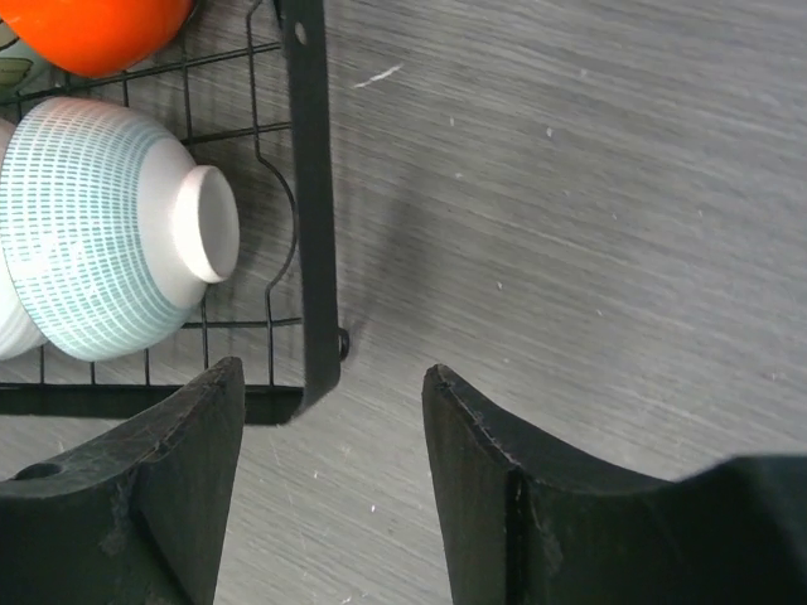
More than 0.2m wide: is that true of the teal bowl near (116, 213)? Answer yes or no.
no
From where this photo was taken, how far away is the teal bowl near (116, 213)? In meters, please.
about 0.192m
